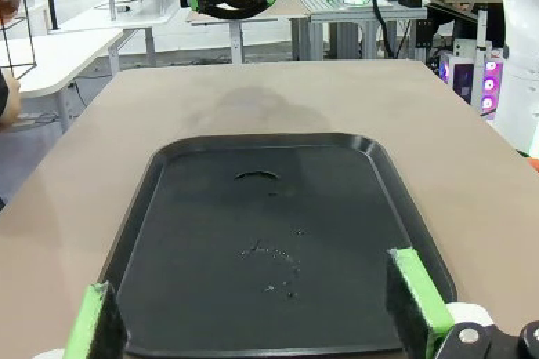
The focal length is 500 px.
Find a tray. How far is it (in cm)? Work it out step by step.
Pixel: (268, 253)
Opposite edges: (110, 250), (435, 243)
Size in the image = √((435 − 110)² + (250 − 243)²) = 325 px
Actual size ≈ 26.9 cm
Depth = focal length × actual size ÷ size in the image = 500 × 26.9 ÷ 325 = 41.4 cm
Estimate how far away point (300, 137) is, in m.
0.594
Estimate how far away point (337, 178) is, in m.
0.519
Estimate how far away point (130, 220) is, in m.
0.446
